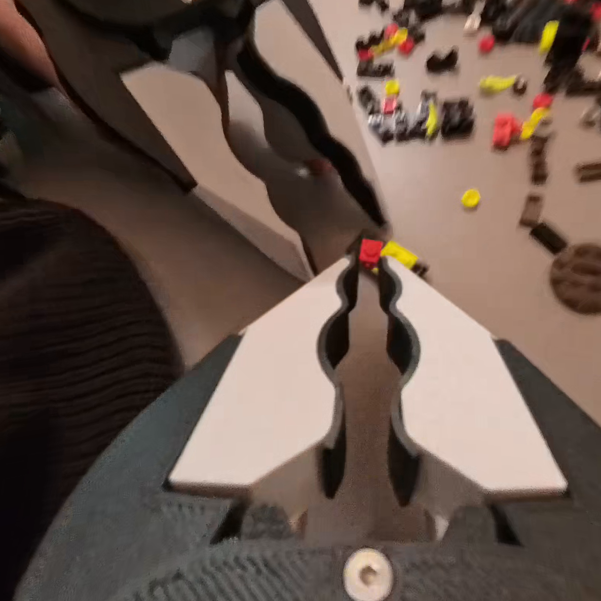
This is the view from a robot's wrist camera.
**how far is it the small red brick at [369, 250] to the black round plate at [589, 279]
(Unit: millimeters)**
99 mm

**Between the point at [410, 146] and the small red brick at [369, 250], which is nearer the lens?**
the small red brick at [369, 250]

**Could you estimate how far the black round plate at [589, 279] is from the camera (millimeters)?**
156 mm

**What is the depth value of the point at [32, 145] (millimeters)?**
300 mm

